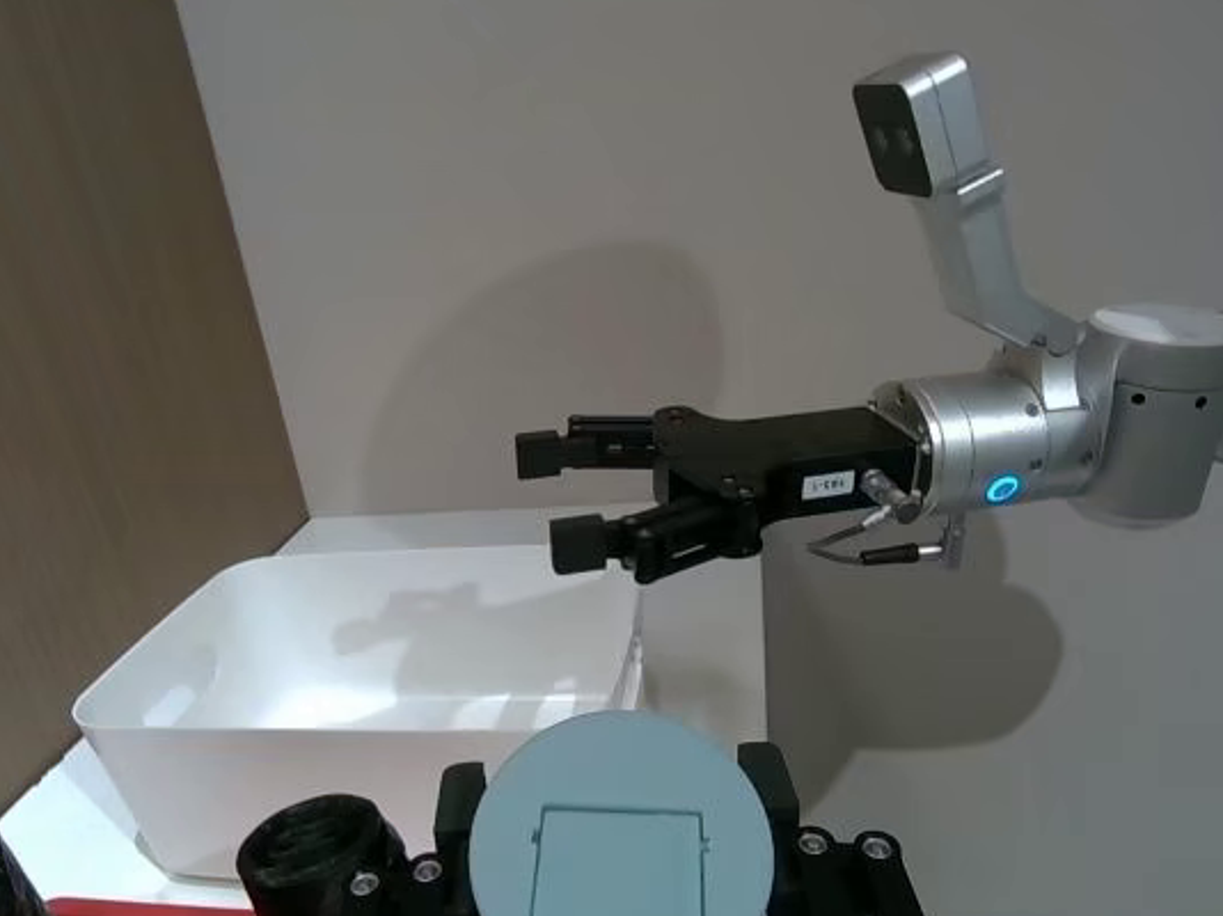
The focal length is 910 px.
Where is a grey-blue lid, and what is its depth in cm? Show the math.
Pixel: (621, 836)
Endpoints: (469, 855), (771, 839)
Span in the image = √((771 − 469)² + (855 − 839)²) = 302 px
True span ≈ 5.2 cm
Depth = focal length × true span / span in the image = 910 × 5.2 / 302 = 15.7 cm
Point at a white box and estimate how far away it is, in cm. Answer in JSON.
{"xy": [346, 672], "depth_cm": 64.9}
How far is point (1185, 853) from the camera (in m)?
1.02
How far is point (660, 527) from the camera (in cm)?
30.4
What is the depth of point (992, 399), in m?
0.35
